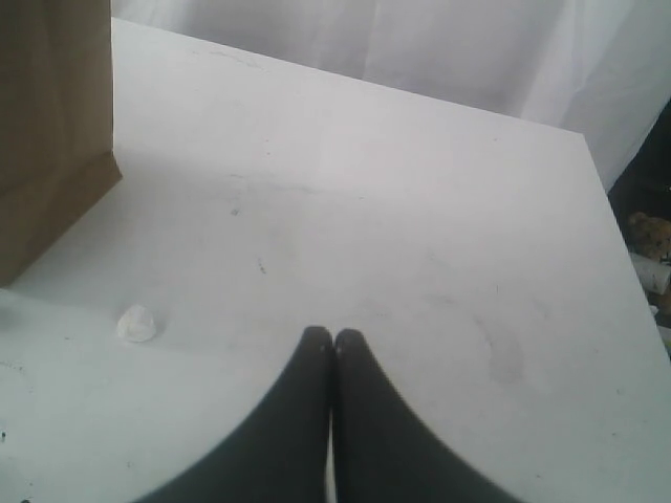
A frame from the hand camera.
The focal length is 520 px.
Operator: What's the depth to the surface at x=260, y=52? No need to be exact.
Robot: Roughly 77cm.
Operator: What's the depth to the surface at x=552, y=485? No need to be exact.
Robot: Roughly 33cm.
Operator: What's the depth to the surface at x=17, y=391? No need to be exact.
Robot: Roughly 32cm.
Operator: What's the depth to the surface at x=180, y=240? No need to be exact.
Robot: Roughly 42cm.
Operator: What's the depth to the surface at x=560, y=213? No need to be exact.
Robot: Roughly 54cm.
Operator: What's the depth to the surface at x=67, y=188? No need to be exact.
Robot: Roughly 38cm.
